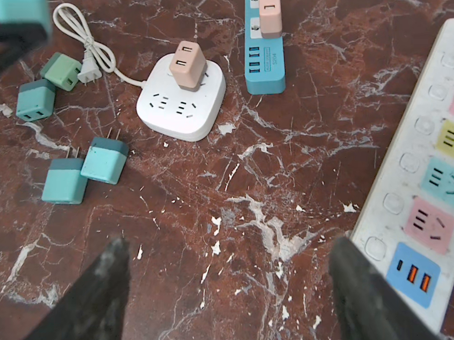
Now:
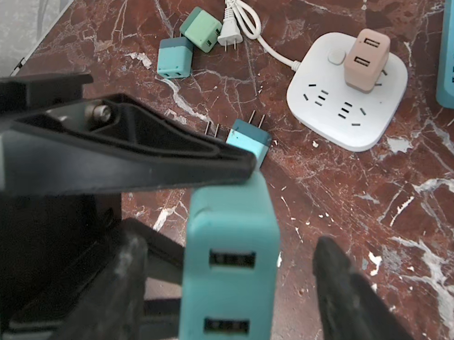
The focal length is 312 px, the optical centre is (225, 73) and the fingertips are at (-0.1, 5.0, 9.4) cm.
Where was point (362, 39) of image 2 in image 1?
[181, 48]
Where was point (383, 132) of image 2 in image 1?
[214, 121]
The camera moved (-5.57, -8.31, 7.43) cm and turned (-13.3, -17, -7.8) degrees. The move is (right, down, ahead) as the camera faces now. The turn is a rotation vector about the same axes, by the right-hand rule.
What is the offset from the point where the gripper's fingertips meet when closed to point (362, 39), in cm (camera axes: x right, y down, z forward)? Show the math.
Match in image 1: (181, 48)
Lens distortion: small
Without the rotation = (181, 48) rotated by (13.3, 17, 7.8) degrees = (284, -28)
Parallax in x = 284 − 362 = -78 px
Pixels from centre = 284 − 225 = 59 px
Depth = (focal length × move right − pixels from centre × move ahead) ÷ parallax = (312 × (-5.57) − 59 × 7.43) ÷ (-78) = (-1737.84 − 438.37) ÷ (-78) = -2176.21 ÷ (-78) = 27.9 cm
Right of the camera = (x − centre x) × depth ÷ focal length = (362 − 225) × 27.9 ÷ 312 = 12.3 cm
Down from the camera = (y − centre y) × depth ÷ focal length = (39 − 73) × 27.9 ÷ 312 = -3.0 cm
Offset = (right, down, depth) − fingertips = (12.3, -3.0, 27.9) − (-0.1, 5.0, 9.4) = (12.4, -8.0, 18.5) cm
Is that point where the fingertips would close? no
